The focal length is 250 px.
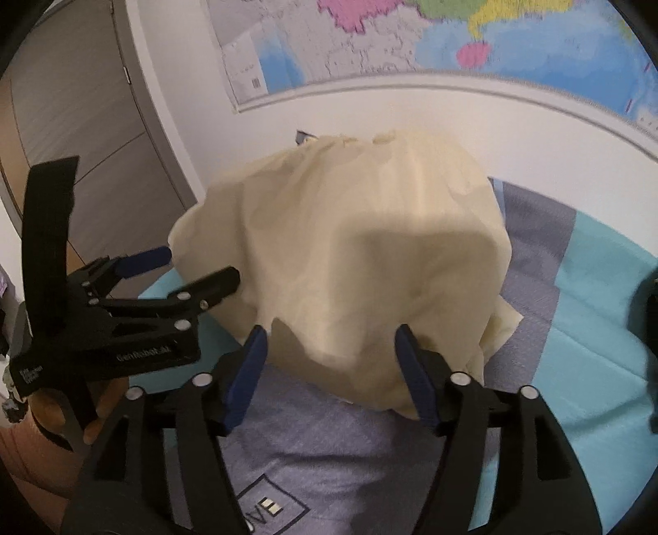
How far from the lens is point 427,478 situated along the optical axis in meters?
0.103

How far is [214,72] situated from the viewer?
34.9cm

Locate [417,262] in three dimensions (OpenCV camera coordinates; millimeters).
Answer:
(48, -4, 136)

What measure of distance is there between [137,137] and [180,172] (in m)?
0.291

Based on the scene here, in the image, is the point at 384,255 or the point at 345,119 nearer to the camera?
the point at 384,255

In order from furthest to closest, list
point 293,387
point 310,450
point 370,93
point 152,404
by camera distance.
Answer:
point 370,93, point 293,387, point 310,450, point 152,404

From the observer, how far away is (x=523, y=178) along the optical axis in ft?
0.528

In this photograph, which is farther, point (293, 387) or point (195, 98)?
point (195, 98)

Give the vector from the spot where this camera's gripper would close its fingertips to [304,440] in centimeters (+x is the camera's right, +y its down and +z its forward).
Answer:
(-1.8, 7.3, 0.7)

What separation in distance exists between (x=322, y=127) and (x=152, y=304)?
0.288m

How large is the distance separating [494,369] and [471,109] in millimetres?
201

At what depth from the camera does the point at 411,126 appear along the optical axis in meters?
0.210

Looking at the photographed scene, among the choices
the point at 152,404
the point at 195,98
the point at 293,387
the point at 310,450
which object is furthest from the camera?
the point at 195,98

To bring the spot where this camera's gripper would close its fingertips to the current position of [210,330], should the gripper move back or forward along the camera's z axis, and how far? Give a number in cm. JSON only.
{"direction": "forward", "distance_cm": 8.6}

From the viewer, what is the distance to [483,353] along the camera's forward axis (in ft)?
0.391

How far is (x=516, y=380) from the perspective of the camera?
0.127 m

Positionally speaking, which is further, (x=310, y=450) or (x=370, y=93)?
(x=370, y=93)

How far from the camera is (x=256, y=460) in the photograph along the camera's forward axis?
0.421ft

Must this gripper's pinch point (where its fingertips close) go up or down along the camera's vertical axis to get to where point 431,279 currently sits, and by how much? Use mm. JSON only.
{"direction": "up", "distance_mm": 31}

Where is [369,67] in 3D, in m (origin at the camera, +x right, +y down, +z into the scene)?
(0.038, -0.197, 0.188)

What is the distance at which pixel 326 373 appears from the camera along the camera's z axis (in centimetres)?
12.8

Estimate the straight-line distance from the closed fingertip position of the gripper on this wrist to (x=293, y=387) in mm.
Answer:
65

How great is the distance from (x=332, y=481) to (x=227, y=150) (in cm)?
65.8

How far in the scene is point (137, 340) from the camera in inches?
3.32

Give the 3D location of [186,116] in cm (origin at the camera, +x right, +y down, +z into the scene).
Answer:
(-45.6, -48.9, 60.4)

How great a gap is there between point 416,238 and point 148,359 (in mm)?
153

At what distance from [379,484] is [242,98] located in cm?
53.1
